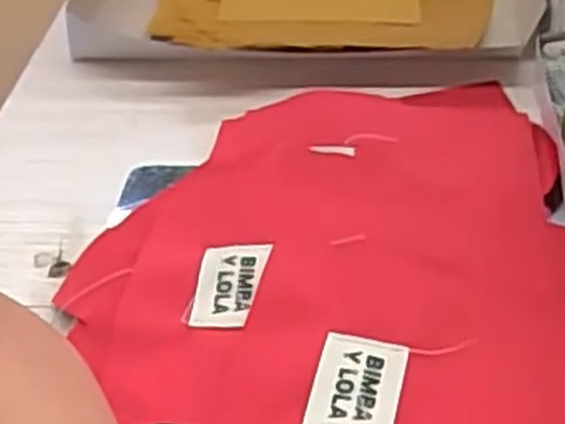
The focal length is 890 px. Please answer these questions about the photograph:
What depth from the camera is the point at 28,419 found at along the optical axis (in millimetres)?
261

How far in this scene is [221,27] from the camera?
62.5 cm

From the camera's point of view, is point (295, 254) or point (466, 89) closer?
point (295, 254)

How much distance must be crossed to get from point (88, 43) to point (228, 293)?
0.940 ft

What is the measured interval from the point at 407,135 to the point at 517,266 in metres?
0.12

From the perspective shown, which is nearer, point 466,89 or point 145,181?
point 145,181

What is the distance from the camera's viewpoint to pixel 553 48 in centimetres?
50.7

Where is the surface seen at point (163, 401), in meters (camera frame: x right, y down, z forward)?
(-0.049, 0.079, 0.364)

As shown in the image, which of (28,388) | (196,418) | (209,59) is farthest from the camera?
(209,59)

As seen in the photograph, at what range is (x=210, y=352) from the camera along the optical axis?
38.0cm

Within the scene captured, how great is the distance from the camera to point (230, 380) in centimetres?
36.6

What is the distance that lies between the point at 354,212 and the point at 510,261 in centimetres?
7.7

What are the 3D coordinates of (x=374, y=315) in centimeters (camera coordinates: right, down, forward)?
(4.0, 4.5, 38.6)

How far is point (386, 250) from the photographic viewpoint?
0.42 meters

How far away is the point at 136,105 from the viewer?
23.25 inches

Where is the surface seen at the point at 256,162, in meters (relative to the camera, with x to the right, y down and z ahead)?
(-0.014, -0.026, 0.482)

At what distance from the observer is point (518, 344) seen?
38.0 centimetres

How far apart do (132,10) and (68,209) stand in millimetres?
296

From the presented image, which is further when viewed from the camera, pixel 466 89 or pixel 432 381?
pixel 466 89

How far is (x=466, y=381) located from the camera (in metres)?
0.37

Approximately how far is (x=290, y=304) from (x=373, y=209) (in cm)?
7.5

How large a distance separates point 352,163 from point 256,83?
146mm

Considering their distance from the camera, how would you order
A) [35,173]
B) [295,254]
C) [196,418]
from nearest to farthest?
1. [196,418]
2. [295,254]
3. [35,173]
